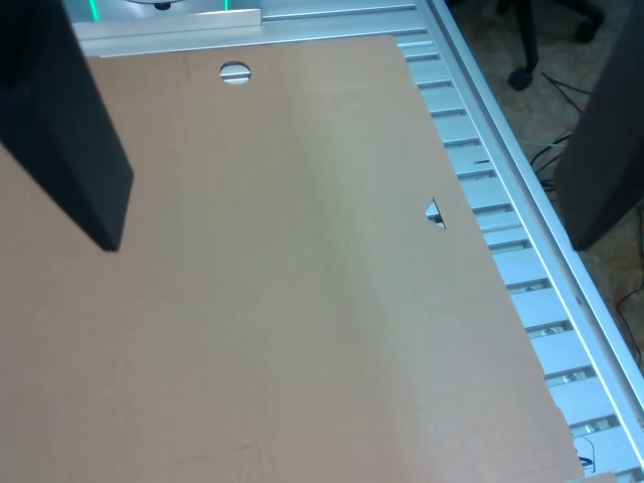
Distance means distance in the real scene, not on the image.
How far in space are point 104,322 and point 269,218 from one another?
0.513ft

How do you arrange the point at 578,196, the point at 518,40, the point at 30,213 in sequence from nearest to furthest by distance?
the point at 578,196 < the point at 30,213 < the point at 518,40

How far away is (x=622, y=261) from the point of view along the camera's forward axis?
1.51 metres

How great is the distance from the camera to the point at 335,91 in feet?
2.05

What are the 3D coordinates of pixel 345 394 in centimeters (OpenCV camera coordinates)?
(1.5, 11.4, 45.7)

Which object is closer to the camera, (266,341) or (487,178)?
(266,341)

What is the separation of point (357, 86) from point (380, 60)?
4.7 cm

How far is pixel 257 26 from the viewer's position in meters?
0.66

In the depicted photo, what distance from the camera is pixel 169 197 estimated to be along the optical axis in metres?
0.54

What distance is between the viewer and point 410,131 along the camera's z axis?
606mm

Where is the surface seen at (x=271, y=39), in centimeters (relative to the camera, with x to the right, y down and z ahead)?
(-5.6, -21.1, 65.6)

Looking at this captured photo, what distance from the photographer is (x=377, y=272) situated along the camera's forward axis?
0.52 m

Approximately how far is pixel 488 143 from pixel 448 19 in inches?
7.15

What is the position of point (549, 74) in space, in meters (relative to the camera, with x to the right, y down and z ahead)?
(0.667, -0.491, 1.859)

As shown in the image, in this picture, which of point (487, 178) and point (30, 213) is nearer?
point (30, 213)

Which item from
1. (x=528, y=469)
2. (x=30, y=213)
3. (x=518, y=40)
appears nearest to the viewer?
(x=528, y=469)

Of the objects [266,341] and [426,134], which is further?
[426,134]

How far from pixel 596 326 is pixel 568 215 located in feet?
1.42

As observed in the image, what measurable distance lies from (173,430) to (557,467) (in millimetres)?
272

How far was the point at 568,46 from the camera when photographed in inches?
76.23

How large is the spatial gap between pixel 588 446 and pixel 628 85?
429 millimetres

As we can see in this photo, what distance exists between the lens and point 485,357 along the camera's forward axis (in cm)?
48.5

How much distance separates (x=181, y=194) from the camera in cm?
53.8
